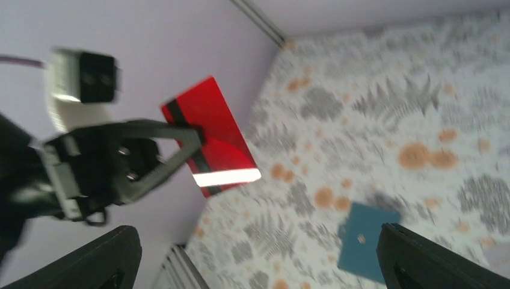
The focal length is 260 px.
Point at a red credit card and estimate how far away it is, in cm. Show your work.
Location: (222, 165)
Edge pixels: (187, 91), (232, 187)
Size in the image = √((232 − 187)² + (187 − 91)²) = 106 px
Physical size ≈ 8.2 cm
Distance from the camera = focal length × physical size / size in the image = 260 × 8.2 / 106 = 20.1 cm
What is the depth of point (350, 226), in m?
0.39
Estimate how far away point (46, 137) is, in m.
0.55
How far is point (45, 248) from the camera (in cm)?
60.5
